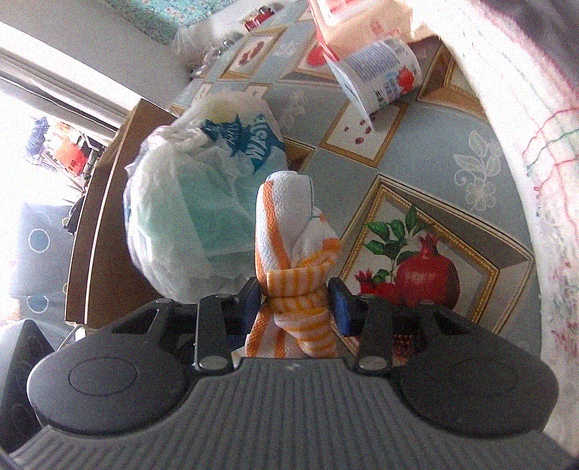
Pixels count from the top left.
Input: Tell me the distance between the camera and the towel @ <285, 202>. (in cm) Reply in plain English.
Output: The distance between the camera and the towel @ <285, 202> comes out to 13.4 cm.
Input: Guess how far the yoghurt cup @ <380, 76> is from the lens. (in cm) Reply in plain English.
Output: Along the camera's viewing axis, the yoghurt cup @ <380, 76> is 17.8 cm out.
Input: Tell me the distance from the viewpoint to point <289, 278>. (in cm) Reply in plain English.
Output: Looking through the camera, point <289, 278> is about 12.0 cm away.
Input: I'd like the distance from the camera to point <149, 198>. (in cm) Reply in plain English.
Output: From the viewpoint of this photo, point <149, 198> is 21.5 cm away.
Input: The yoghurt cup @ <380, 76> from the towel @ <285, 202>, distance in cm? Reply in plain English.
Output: From the yoghurt cup @ <380, 76> to the towel @ <285, 202> it is 13.2 cm.
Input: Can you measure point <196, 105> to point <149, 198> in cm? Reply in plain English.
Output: From point <196, 105> to point <149, 198> it is 13.7 cm.
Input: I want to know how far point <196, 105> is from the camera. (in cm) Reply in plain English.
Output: The photo places point <196, 105> at a depth of 28.4 cm.
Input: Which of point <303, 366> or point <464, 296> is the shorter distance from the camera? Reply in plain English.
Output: Between point <303, 366> and point <464, 296>, the one closer to the camera is point <303, 366>.
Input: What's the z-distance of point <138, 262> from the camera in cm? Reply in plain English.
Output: Looking through the camera, point <138, 262> is about 24.0 cm away.
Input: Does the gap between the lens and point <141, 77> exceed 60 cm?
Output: Yes.
